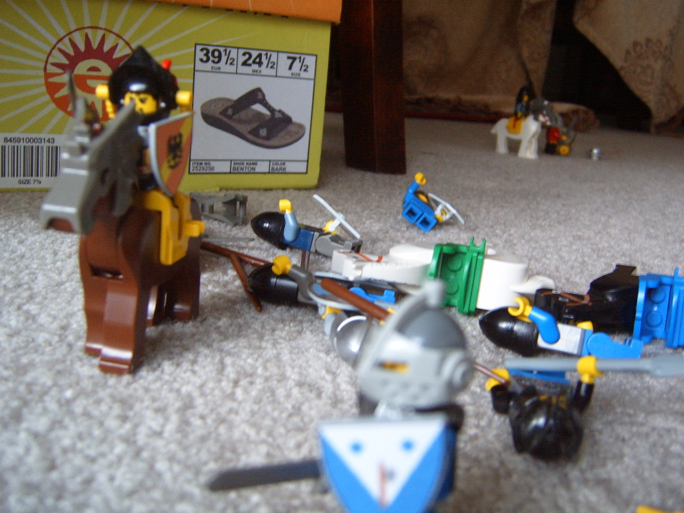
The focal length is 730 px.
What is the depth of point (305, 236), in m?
0.284
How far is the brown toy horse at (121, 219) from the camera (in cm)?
18.5
